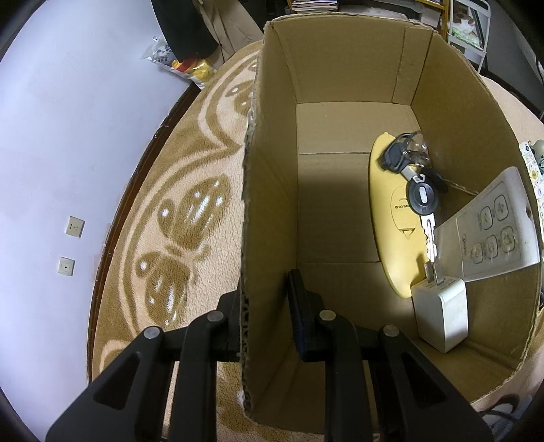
How far back from the spot at (427,143) is the spot at (221,172) along the optical axis? I need it in cm. Reply in plain English.
8.4 cm, approximately.
how far away is the spot at (121,196) from the camera in this shot
I need it in cm. Reply in plain English.
The depth is 87.4 cm.
how much behind the spot at (248,291) is the spot at (210,267)
I need it in cm. Reply in plain English.
13.1 cm behind.
What is the direct line distance between the spot at (210,267) and the spot at (221,172)? I need it in cm. Reply in plain English.
Just about 10.8 cm.
How far would I have to move to get from the spot at (415,92) to the spot at (121,196) in a straight line? I need it in cm. Reply in plain English.
About 116.1 cm.
Can you tell how far the spot at (222,176) is from the camera? I need it in cm. Reply in plain English.
It's about 23.4 cm away.
